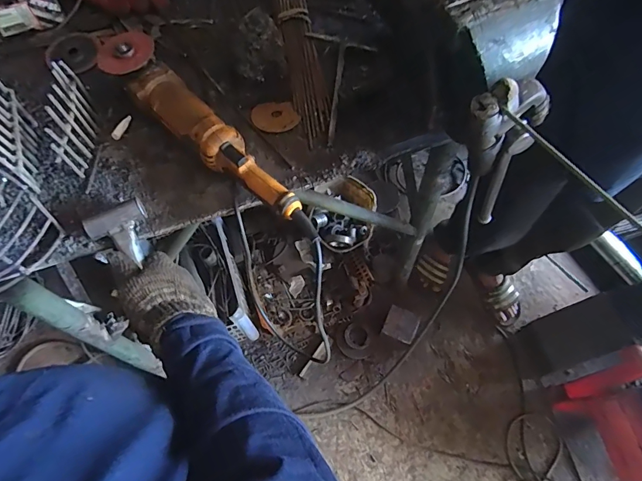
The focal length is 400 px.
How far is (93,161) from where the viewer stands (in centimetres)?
58.3

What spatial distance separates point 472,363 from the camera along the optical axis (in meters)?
1.29

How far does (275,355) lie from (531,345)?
83.4cm

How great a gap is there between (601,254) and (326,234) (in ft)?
3.12

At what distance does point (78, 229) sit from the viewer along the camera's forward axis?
20.95 inches

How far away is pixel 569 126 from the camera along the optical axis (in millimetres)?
629

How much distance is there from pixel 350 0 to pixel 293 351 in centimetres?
99.7

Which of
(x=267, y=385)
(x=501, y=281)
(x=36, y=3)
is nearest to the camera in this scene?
(x=267, y=385)

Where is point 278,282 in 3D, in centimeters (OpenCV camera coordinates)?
(-13.9, 14.0, 133.6)

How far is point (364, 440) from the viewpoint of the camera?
1211 mm

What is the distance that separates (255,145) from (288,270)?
0.79 m

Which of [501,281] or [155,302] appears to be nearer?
[155,302]

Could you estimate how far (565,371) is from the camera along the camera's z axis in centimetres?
124.9

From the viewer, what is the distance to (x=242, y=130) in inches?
23.93

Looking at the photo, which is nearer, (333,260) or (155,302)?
(155,302)

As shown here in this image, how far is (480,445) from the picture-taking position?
1.18 m

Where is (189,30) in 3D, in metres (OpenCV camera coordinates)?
(-0.228, -0.363, 0.700)

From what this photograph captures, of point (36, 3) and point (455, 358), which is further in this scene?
point (455, 358)

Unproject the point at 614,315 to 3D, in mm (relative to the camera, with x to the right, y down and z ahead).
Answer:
(867, 220, 1194)

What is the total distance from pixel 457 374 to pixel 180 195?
107.2 centimetres

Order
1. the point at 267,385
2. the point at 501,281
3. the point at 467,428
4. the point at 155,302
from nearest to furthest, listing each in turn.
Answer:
the point at 267,385 → the point at 155,302 → the point at 467,428 → the point at 501,281

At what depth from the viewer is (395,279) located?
1354 millimetres

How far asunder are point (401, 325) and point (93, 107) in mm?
976
